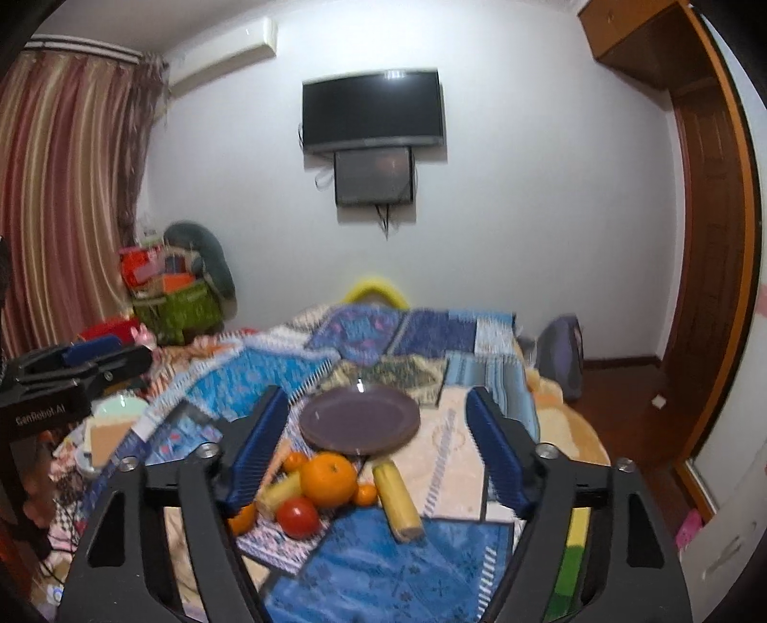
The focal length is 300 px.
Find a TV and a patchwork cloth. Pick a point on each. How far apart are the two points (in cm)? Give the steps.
TV: at (395, 107), depth ≈ 120.9 cm
Patchwork cloth: at (413, 375), depth ≈ 61.5 cm
Difference in the image plane ≈ 117.3 cm
Depth difference = 120.9 − 61.5 = 59.4 cm
Total distance = √(difference in the image plane² + depth difference²) = √(117.3² + 59.4²) = 131.5 cm
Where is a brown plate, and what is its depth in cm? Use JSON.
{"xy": [358, 420], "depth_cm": 46.3}
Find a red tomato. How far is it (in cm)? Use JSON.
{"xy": [296, 515], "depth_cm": 25.8}
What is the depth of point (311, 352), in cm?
69.4
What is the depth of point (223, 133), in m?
1.419
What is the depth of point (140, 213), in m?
1.575
